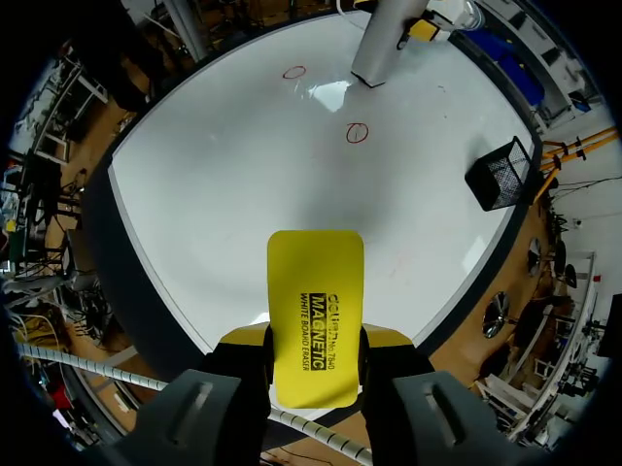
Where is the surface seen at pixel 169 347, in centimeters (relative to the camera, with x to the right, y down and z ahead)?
(-22.1, 16.5, 21.7)

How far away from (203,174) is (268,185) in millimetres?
94

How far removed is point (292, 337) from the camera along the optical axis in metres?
0.093

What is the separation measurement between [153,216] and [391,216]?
12.85 inches

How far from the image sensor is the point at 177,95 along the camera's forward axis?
9.33 inches

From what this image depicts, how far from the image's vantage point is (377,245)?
9.30 inches

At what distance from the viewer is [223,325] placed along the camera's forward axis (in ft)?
0.730

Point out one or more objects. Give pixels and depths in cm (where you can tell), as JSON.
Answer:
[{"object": "yellow eraser", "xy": [313, 315], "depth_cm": 9.4}, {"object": "probe", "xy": [384, 44]}]

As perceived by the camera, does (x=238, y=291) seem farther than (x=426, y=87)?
No

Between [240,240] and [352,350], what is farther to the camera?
[240,240]

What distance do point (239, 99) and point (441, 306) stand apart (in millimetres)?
420

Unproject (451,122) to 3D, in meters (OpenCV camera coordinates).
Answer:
(0.232, -0.197, 0.254)

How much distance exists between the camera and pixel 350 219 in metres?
0.236

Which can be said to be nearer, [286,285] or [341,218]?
[286,285]

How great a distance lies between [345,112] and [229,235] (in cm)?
22.4

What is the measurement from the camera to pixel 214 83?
0.241 meters

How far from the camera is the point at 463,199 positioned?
0.246 metres

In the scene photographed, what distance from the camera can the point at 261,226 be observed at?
0.232 meters
